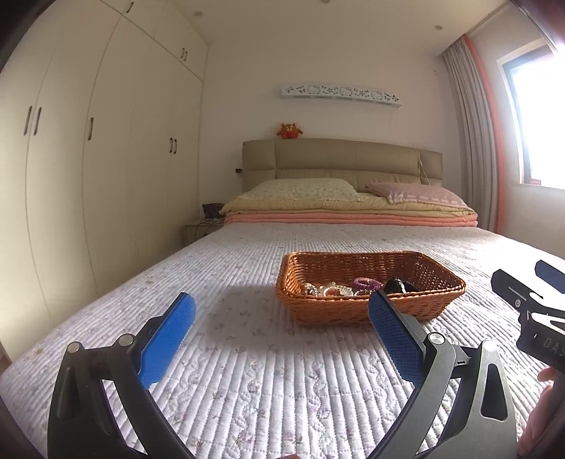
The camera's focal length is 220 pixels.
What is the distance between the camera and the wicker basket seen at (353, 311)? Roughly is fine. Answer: 25 cm
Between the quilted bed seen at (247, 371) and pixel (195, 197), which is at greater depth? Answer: pixel (195, 197)
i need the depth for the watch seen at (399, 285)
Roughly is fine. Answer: 27 cm
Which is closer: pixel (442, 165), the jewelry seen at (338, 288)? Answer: the jewelry seen at (338, 288)
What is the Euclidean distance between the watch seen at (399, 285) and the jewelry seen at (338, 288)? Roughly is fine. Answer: 9 cm
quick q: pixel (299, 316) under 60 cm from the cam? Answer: yes
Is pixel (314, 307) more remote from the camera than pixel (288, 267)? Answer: no
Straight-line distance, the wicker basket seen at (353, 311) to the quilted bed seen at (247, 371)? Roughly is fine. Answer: 15 cm
